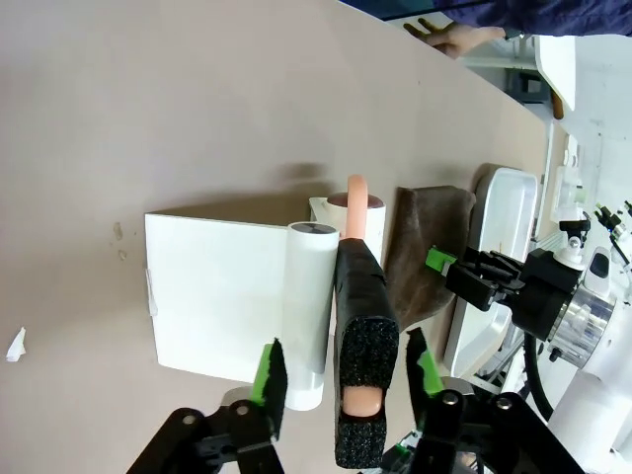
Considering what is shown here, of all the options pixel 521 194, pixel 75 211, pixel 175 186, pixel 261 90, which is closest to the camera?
pixel 75 211

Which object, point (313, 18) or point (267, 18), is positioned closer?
point (267, 18)

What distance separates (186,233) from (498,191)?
516 mm

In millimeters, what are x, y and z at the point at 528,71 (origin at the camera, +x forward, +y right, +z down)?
(2458, 1830, -1469)

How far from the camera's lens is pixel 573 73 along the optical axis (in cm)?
91.8

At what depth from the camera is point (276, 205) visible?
0.25 m

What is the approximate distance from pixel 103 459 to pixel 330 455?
0.955 feet

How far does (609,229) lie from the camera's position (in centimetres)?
139.8

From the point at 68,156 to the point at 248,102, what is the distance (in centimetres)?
11.6

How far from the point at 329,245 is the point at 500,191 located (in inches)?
19.33

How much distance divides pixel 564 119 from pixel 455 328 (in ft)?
10.20

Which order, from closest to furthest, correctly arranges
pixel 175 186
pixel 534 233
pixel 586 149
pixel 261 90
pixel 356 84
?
pixel 175 186 < pixel 261 90 < pixel 356 84 < pixel 534 233 < pixel 586 149

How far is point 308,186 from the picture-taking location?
0.27 metres

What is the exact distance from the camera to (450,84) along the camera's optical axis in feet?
1.22

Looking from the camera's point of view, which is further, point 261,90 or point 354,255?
point 261,90

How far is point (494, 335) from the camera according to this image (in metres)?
0.70

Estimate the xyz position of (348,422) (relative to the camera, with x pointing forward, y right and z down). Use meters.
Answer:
(0.125, 0.012, 0.069)

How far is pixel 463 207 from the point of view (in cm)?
42.2

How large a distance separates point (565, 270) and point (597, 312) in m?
0.06

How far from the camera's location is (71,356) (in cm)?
17.5

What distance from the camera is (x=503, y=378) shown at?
178.7cm

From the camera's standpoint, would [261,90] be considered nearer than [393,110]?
Yes

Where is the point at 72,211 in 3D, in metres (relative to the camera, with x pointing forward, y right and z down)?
(0.162, -0.131, -0.016)
